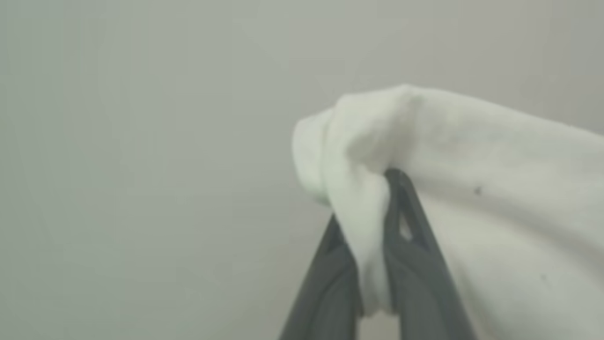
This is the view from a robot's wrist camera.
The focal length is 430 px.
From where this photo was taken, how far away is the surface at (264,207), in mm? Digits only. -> 447
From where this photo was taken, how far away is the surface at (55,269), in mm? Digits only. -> 404
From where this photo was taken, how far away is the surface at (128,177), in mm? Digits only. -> 388
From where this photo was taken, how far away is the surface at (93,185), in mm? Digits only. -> 384
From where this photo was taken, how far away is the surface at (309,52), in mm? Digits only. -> 426
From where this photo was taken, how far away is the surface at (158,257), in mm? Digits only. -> 432
